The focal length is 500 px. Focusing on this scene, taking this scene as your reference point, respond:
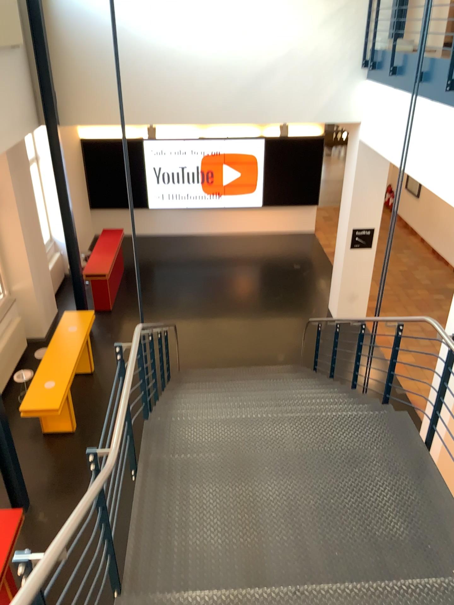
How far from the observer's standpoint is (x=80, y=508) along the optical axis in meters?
1.77

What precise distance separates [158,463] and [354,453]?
1.44 metres

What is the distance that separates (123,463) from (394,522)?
178 cm

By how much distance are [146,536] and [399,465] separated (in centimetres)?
183

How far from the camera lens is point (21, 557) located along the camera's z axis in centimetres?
160

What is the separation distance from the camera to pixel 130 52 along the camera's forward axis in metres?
4.22

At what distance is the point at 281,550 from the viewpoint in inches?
119

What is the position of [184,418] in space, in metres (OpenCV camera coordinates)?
(-0.35, 1.03, 4.23)

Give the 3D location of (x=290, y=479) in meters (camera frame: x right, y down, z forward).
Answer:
(0.45, 1.28, 3.52)

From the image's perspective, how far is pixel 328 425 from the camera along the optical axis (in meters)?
4.02

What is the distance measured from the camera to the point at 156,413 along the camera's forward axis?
14.7 feet

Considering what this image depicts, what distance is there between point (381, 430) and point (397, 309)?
45.0 inches

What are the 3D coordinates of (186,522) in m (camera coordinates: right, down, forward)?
(-0.25, 1.44, 3.20)

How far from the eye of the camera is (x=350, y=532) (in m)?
3.14

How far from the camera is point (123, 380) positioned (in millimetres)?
2910

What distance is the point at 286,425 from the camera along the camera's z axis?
405 centimetres
